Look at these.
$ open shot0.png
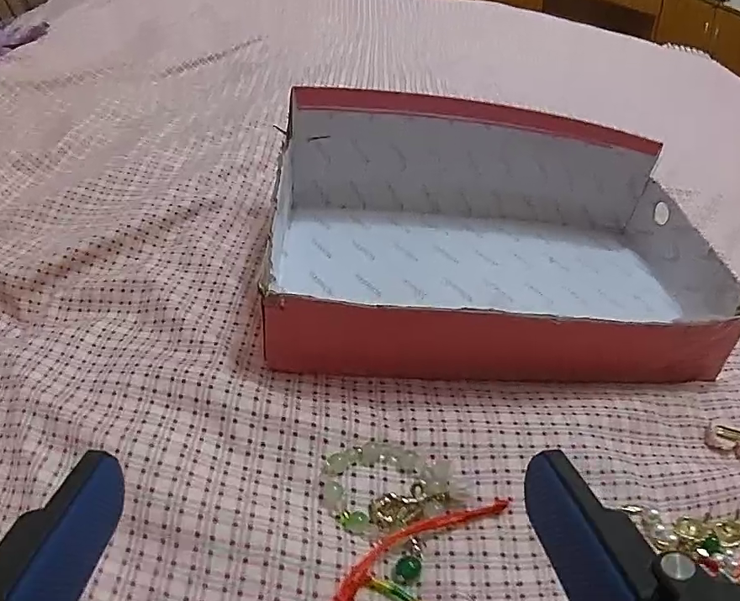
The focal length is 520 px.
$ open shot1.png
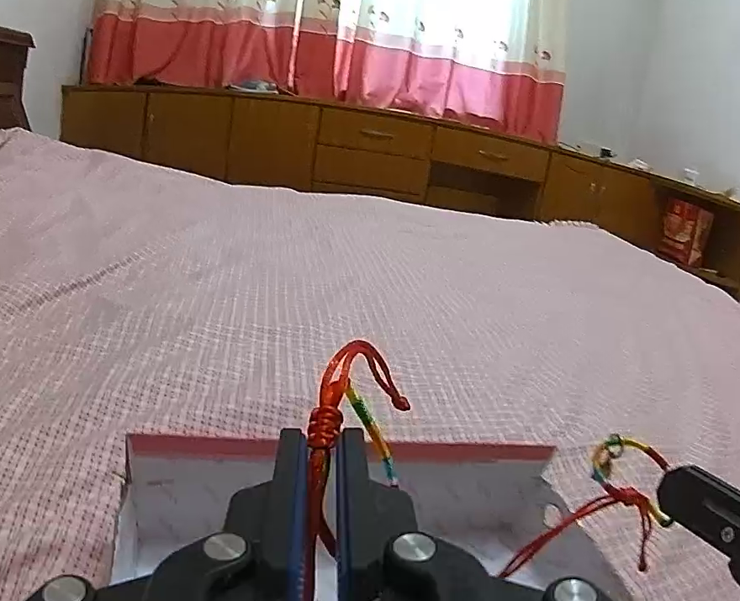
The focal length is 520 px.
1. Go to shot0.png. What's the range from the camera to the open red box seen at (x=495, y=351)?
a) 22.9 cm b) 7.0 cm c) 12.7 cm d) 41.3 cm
a
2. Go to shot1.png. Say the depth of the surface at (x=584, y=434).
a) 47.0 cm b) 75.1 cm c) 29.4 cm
a
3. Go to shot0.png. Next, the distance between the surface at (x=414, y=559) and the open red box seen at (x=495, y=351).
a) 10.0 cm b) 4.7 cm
a
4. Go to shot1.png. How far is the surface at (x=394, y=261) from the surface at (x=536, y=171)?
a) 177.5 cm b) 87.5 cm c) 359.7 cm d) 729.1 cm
a
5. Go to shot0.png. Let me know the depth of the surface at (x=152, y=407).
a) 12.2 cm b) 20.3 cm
b
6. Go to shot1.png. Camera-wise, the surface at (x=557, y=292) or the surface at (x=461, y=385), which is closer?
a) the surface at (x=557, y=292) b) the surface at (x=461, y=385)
b
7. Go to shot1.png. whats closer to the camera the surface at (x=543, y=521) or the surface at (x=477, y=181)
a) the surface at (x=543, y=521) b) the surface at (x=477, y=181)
a
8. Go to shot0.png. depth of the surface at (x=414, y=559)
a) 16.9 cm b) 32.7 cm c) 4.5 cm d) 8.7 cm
a
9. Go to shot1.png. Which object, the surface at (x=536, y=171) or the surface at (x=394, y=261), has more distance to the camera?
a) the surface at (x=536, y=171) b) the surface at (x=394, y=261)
a
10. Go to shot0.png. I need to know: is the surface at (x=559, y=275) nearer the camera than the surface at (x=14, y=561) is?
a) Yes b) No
b
